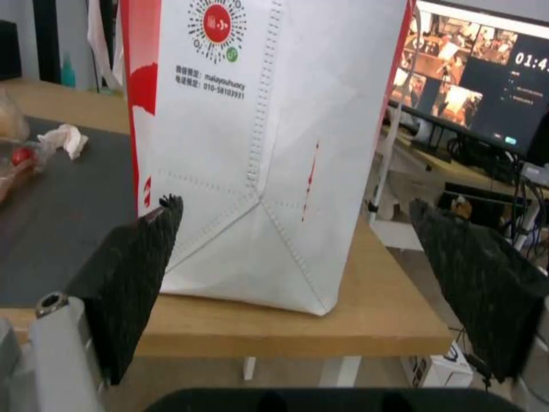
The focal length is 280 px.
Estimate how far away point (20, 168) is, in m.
0.356
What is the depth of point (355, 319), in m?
0.312
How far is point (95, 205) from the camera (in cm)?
37.0
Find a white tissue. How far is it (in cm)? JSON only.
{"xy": [67, 138], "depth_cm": 45.4}
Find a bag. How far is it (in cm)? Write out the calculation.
Position in the image: (256, 96)
Opposite edges: (134, 157), (372, 157)
Size in pixels = 372 − 134 = 238 px
True size ≈ 21.9 cm
Depth = focal length × true size / size in pixels = 280 × 21.9 / 238 = 25.8 cm
